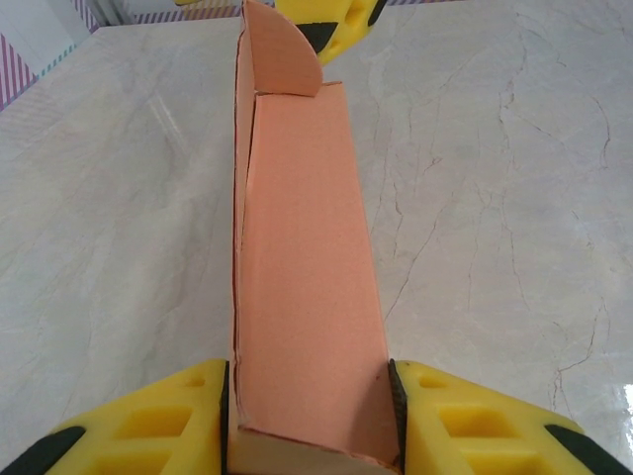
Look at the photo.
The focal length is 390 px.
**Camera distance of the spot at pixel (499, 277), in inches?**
Maybe 8.2 inches.

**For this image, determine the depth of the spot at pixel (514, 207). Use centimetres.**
Roughly 23.7 centimetres from the viewpoint.

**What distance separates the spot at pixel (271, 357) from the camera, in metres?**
The depth is 0.091 metres.

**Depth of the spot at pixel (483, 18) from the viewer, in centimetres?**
I'd say 38.6 centimetres.

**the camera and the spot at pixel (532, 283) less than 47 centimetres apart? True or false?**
True.

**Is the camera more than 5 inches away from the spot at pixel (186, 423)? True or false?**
False.

